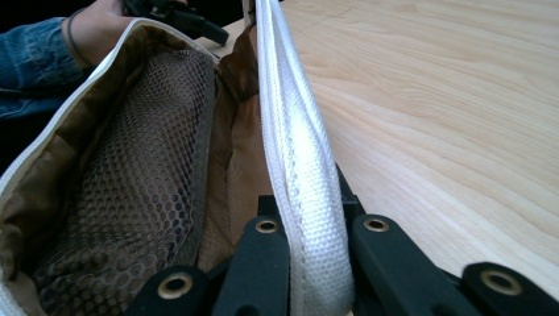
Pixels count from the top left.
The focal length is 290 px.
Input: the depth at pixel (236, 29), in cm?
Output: I'd say 48.9 centimeters.
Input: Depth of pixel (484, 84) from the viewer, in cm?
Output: 25.3 centimeters, roughly.
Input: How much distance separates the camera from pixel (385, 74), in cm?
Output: Roughly 29.7 centimeters from the viewpoint.
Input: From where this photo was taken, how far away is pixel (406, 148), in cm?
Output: 22.3 centimeters or so.
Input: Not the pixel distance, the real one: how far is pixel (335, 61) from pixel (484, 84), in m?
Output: Best guess: 0.152 meters.
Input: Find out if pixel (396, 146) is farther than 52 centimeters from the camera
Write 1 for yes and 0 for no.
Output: 0
